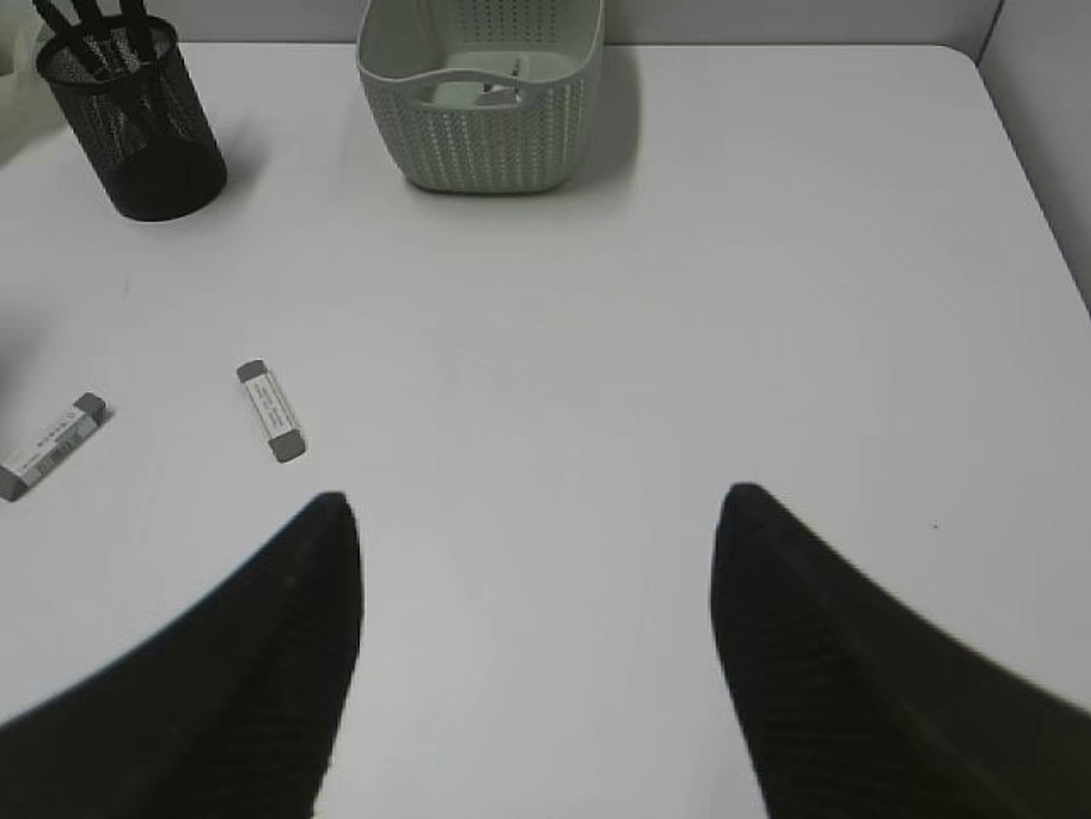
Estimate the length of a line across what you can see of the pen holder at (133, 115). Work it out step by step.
Real size ~ 7.3 cm
Opposite edges: (78, 140), (196, 96)
Apparent size = sqrt((196 - 78)**2 + (140 - 96)**2) = 126 px
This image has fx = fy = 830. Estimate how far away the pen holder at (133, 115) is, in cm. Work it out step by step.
Distance from the camera = focal length * real size / apparent size = 830 * 7.3 / 126 = 48.1 cm
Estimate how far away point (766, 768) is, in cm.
10.1
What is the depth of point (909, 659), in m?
0.08
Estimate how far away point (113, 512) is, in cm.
41.1
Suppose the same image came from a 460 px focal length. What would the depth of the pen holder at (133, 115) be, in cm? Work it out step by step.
Distance from the camera = focal length * real size / apparent size = 460 * 7.3 / 126 = 26.7 cm
